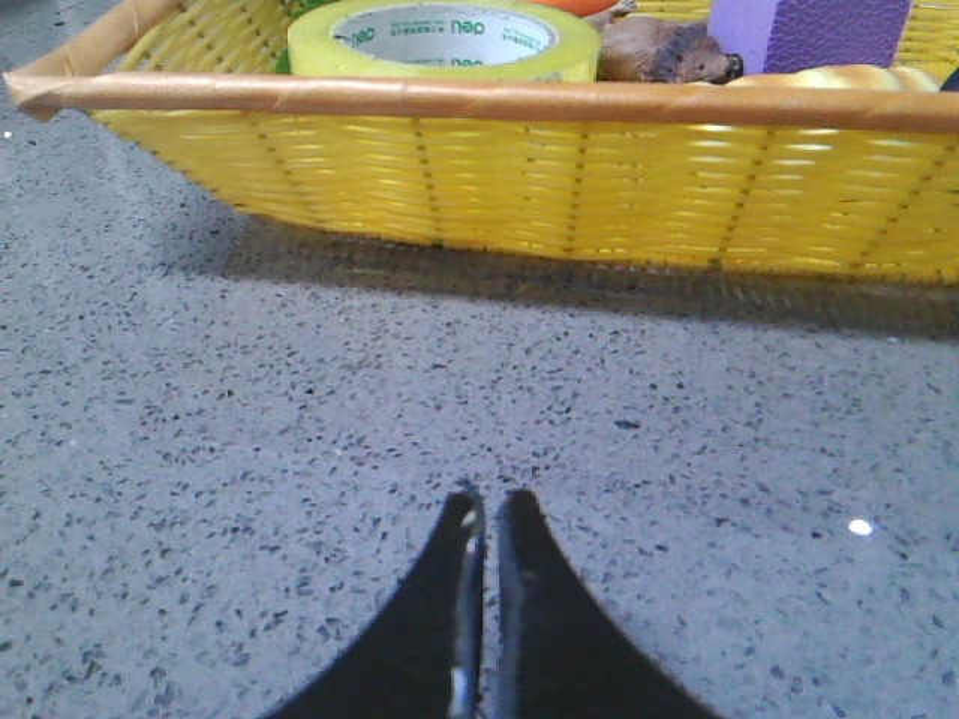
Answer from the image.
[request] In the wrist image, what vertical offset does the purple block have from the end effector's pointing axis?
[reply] 8.5 centimetres up.
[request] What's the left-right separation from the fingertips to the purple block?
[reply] 13.7 centimetres to the right.
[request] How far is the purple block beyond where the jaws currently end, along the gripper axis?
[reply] About 23.2 centimetres.
